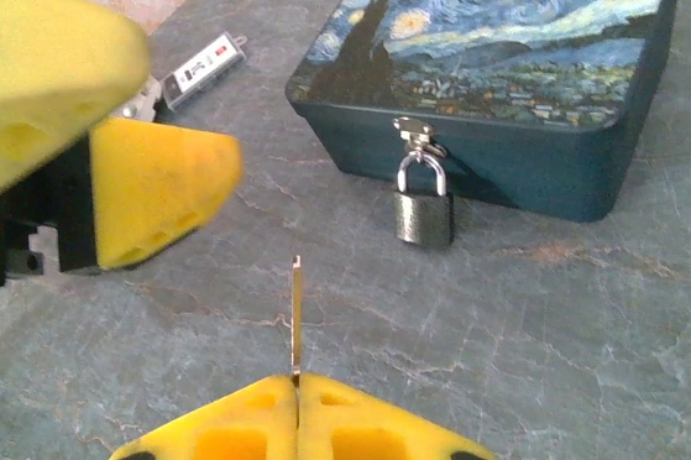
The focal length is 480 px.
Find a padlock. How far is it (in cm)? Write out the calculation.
Location: (425, 214)
Edge pixels: (394, 199), (453, 199)
Size in the image = 453 − 394 = 59 px
Actual size ≈ 3.1 cm
Depth = focal length × actual size / size in the image = 480 × 3.1 / 59 = 25.2 cm
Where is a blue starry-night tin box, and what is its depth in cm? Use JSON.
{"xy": [519, 45], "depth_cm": 21.9}
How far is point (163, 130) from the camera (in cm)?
17.5
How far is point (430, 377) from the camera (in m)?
0.234
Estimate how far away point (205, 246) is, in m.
0.354
